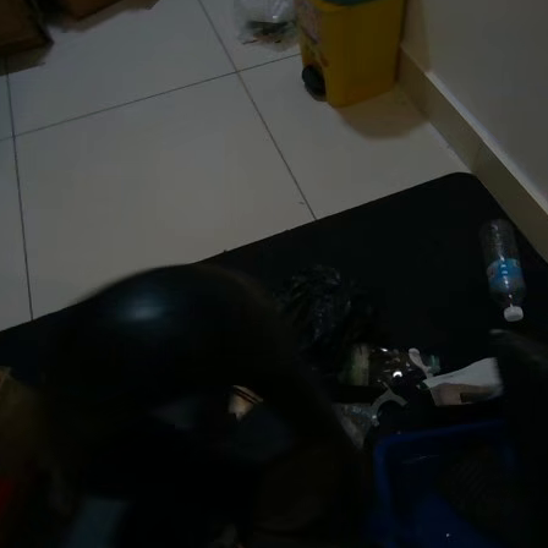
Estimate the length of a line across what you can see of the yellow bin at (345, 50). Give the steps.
Actual span: about 22.1 cm
Opposite edges: (301, 50), (398, 50)
Span in the image = 398 - 301 = 97 px
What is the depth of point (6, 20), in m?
1.198
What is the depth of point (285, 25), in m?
1.279
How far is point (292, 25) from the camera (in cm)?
128.3
